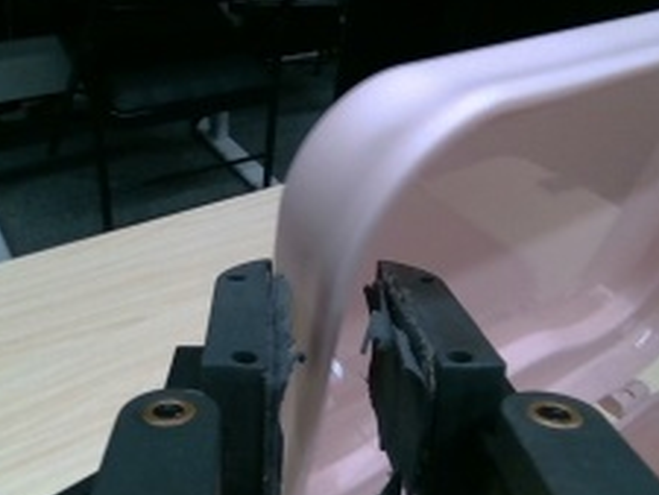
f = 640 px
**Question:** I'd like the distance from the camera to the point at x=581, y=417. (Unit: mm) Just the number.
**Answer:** 71

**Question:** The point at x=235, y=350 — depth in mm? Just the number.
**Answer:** 78

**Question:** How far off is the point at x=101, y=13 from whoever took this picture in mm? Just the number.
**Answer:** 1097

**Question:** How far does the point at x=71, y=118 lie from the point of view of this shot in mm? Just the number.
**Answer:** 1943

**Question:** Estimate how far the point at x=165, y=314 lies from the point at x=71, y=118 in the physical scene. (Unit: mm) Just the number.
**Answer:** 1693

